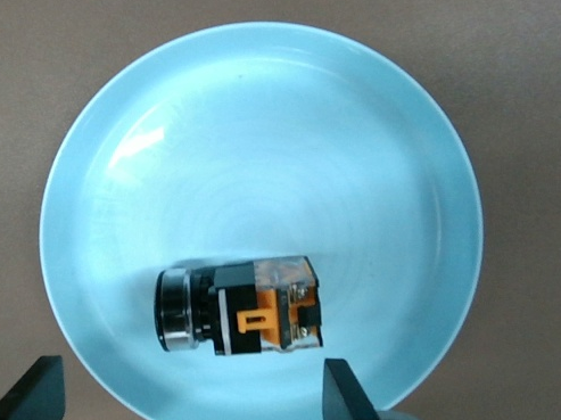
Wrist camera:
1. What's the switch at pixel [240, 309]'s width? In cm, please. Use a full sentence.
Edge to edge, the switch at pixel [240, 309] spans 3.8 cm.
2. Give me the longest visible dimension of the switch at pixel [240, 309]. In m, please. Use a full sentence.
The longest measurement of the switch at pixel [240, 309] is around 0.066 m.
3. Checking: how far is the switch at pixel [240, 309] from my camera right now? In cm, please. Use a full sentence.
Seen from the camera, the switch at pixel [240, 309] lies at a depth of 17.5 cm.
